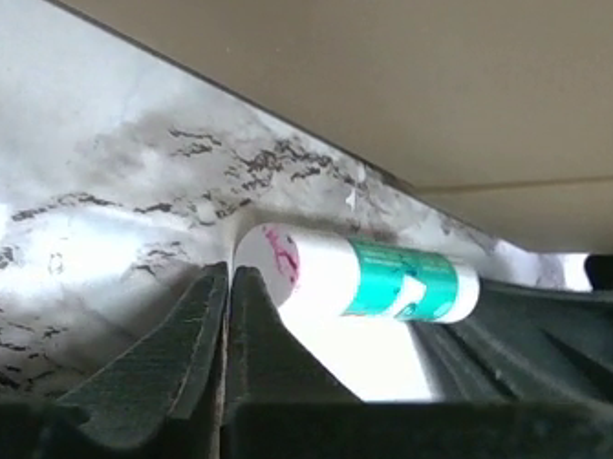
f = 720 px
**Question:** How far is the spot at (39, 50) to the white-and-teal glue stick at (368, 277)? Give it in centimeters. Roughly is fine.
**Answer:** 9

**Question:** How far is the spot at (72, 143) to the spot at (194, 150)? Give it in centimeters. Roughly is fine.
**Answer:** 3

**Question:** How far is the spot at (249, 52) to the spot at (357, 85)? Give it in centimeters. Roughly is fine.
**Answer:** 2

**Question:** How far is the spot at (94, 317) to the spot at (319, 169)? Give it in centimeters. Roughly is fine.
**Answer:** 8

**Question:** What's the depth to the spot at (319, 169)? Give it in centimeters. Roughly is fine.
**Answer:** 19

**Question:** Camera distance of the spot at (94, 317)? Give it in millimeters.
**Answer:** 129

